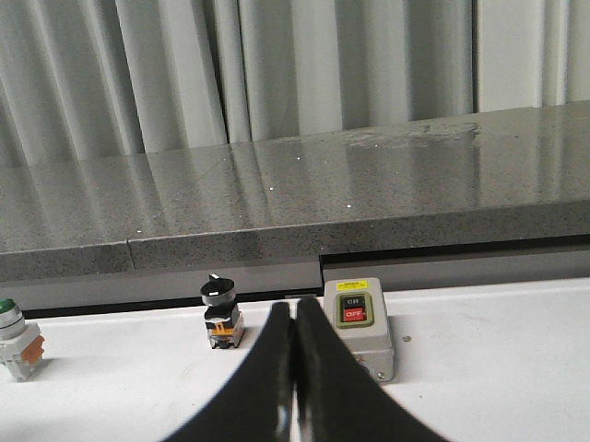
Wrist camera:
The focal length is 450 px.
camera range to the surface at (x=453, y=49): 1.019m
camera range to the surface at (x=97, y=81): 1.137m
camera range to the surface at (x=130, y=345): 0.500m
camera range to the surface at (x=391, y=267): 0.523m
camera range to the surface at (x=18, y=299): 0.586m
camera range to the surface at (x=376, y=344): 0.376m
